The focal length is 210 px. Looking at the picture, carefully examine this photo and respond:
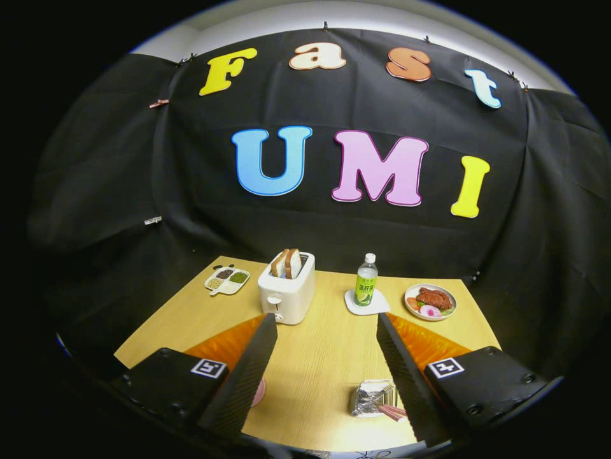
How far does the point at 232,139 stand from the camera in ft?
2.733

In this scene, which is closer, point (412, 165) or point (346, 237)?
point (412, 165)

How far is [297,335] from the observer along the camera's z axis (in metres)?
0.520

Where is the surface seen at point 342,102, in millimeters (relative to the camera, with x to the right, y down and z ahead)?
(128, -592, 692)

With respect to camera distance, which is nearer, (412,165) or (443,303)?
(443,303)

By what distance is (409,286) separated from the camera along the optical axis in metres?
0.734

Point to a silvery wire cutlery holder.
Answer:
[372,398]

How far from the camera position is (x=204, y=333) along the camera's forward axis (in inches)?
19.78

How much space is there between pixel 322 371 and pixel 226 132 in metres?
1.080

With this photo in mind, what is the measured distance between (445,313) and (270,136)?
39.80 inches

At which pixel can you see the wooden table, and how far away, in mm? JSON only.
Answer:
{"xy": [313, 370], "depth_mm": 392}

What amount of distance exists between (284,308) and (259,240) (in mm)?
514

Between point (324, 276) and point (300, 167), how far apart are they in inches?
20.74

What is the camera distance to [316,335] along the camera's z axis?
0.516 metres

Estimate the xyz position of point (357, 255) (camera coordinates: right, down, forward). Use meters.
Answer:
(0.230, 0.132, 0.904)

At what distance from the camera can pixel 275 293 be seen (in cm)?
51.8

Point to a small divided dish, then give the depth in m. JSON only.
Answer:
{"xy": [227, 279], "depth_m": 0.784}

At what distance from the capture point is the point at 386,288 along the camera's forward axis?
74.6 centimetres

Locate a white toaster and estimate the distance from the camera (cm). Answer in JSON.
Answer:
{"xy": [286, 290], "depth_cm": 51.4}

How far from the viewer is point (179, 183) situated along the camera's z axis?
37.79 inches

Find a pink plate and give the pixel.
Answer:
[259,392]

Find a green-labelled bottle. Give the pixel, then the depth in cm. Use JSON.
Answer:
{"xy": [366, 280], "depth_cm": 59.7}

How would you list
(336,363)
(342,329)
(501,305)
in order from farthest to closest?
(501,305), (342,329), (336,363)
